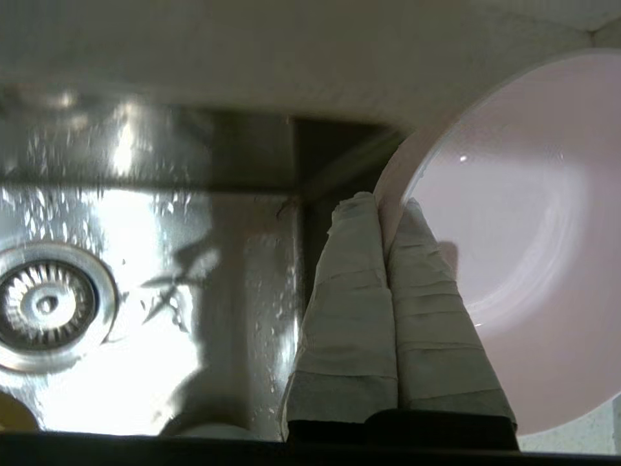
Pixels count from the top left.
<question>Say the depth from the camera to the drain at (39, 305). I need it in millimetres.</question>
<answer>Approximately 387 millimetres.</answer>
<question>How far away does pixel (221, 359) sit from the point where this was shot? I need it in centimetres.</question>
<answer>I'd estimate 42.7 centimetres.</answer>
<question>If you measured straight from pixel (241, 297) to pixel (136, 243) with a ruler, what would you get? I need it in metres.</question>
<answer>0.114 metres</answer>
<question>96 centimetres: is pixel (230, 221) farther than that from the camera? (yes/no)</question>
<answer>No</answer>
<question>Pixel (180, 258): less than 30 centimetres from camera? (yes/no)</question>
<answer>No</answer>
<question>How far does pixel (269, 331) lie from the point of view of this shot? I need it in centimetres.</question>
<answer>Looks like 44.1 centimetres.</answer>
